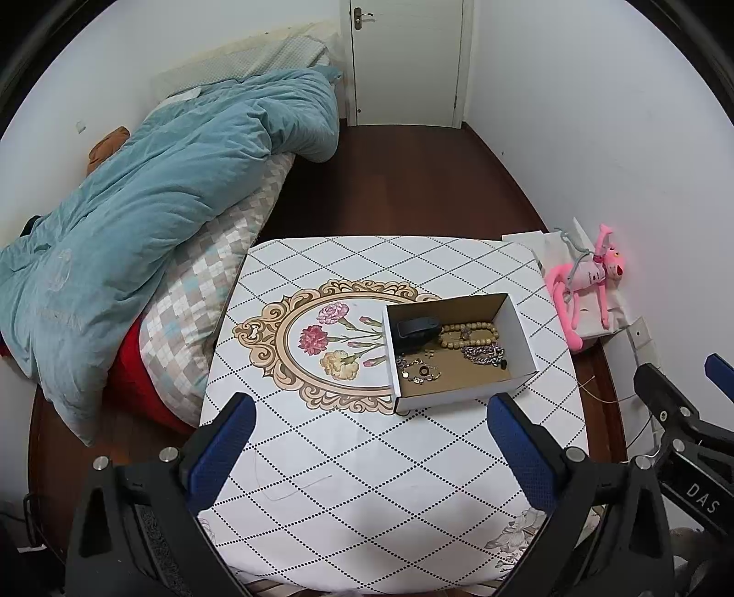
Which is farther from the spot the photo was taken from, the table located at (367, 481) or the spot at pixel (356, 100)?
Options: the spot at pixel (356, 100) | the table located at (367, 481)

the spot at pixel (356, 100)

What is the Euclidean distance between the spot at pixel (374, 114) and the table located at (367, 481)?
Options: 92 inches | 180 inches | 24 inches | 47 inches

92 inches

Between the spot at pixel (547, 357) and the spot at pixel (393, 446), what's the distance?
Options: 16 inches | 11 inches

11 inches

